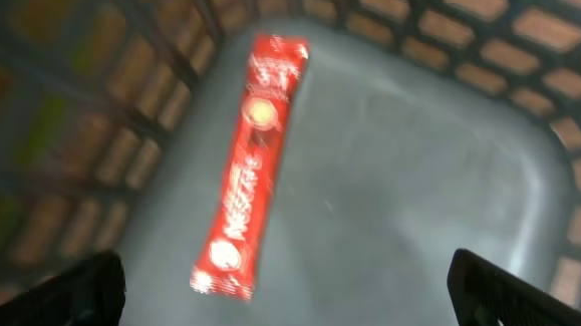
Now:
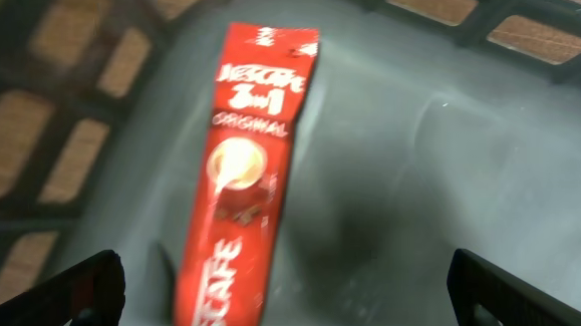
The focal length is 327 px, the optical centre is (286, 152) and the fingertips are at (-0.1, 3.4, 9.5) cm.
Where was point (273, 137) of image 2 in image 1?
[280, 100]
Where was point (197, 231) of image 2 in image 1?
[237, 148]
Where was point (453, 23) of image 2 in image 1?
[383, 41]
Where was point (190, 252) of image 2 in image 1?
[231, 161]
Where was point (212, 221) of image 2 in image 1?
[245, 145]
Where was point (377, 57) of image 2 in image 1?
[342, 60]
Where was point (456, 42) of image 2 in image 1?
[386, 52]
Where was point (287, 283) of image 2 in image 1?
[285, 185]
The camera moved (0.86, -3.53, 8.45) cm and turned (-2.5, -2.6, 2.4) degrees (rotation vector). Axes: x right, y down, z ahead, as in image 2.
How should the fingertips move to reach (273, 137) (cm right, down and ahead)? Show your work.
Match in image 1: (280, 100)
Lens distortion: small
With the camera's turn undone = (280, 100) rotated by (2.5, 2.6, -2.4) degrees = (292, 85)
Disparity in y = 85 − 137 = -52 px
Pixels from centre = 85 − 152 = -67 px
Depth = (focal length × move down − pixels from centre × move ahead) ÷ disparity = (327 × (-3.53) − (-67) × 8.45) ÷ (-52) = (-1154.31 − (-566.15)) ÷ (-52) = -588.16 ÷ (-52) = 11.3 cm
Right of the camera = (x − centre x) × depth ÷ focal length = (273 − 286) × 11.3 ÷ 327 = -0.4 cm
Down from the camera = (y − centre y) × depth ÷ focal length = (137 − 152) × 11.3 ÷ 327 = -0.5 cm
Offset = (right, down, depth) − fingertips = (-0.4, -0.5, 11.3) − (-0.1, 3.4, 9.5) = (-0.3, -3.9, 1.8) cm
Between the fingers? no
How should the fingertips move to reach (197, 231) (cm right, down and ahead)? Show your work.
Match in image 1: (237, 148)
Lens distortion: small
With the camera's turn undone = (237, 148) rotated by (2.5, 2.6, -2.4) degrees = (252, 136)
Disparity in y = 136 − 231 = -95 px
Pixels from centre = 136 − 152 = -16 px
Depth = (focal length × move down − pixels from centre × move ahead) ÷ disparity = (327 × (-3.53) − (-16) × 8.45) ÷ (-95) = (-1154.31 − (-135.2)) ÷ (-95) = -1019.11 ÷ (-95) = 10.7 cm
Right of the camera = (x − centre x) × depth ÷ focal length = (197 − 286) × 10.7 ÷ 327 = -2.9 cm
Down from the camera = (y − centre y) × depth ÷ focal length = (231 − 152) × 10.7 ÷ 327 = 2.6 cm
Offset = (right, down, depth) − fingertips = (-2.9, 2.6, 10.7) − (-0.1, 3.4, 9.5) = (-2.8, -0.8, 1.2) cm
Between the fingers? maybe
